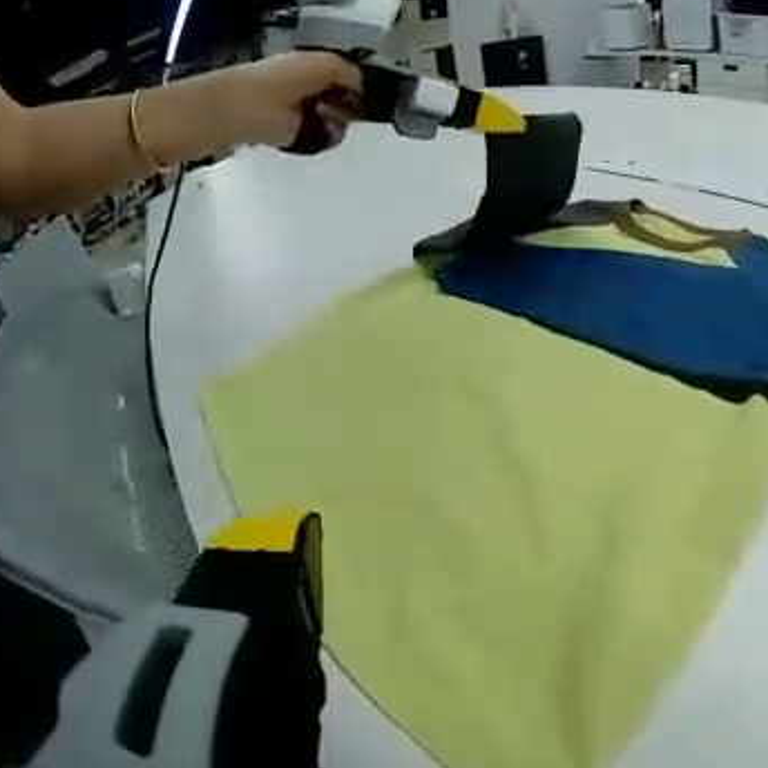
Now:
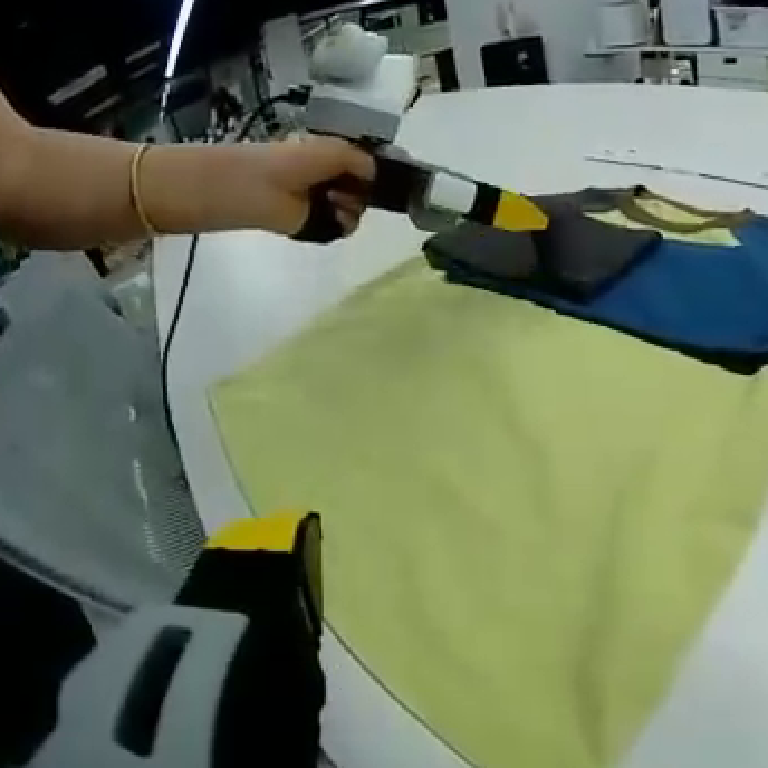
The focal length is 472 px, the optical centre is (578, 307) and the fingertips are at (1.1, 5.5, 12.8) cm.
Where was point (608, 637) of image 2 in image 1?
[593, 660]
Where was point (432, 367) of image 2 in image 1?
[423, 380]
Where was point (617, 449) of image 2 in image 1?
[606, 475]
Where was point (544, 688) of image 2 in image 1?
[528, 704]
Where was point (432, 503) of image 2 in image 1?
[421, 518]
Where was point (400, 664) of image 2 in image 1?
[386, 675]
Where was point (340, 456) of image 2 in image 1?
[332, 464]
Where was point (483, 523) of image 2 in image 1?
[471, 541]
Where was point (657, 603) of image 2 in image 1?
[642, 629]
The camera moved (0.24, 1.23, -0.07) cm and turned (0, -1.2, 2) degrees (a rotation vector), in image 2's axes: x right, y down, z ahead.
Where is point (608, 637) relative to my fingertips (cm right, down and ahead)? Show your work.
In image 1: (593, 660)
Lens distortion: too large to triangulate
Estimated depth ≈ 14.6 cm
Right of the camera ≈ 1.1 cm
Down from the camera ≈ 12.4 cm
Offset = (right, down, depth) − fingertips = (1.1, 12.4, 14.6) − (1.1, 5.5, 12.8) = (0.0, 6.9, 1.8) cm
Between the fingers? no
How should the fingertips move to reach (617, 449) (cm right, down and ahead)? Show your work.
In image 1: (606, 475)
Lens distortion: too large to triangulate
Estimated depth ≈ 22.3 cm
Right of the camera ≈ 1.9 cm
Down from the camera ≈ 7.0 cm
Offset = (right, down, depth) − fingertips = (1.9, 7.0, 22.3) − (1.1, 5.5, 12.8) = (0.8, 1.5, 9.5) cm
Between the fingers? no
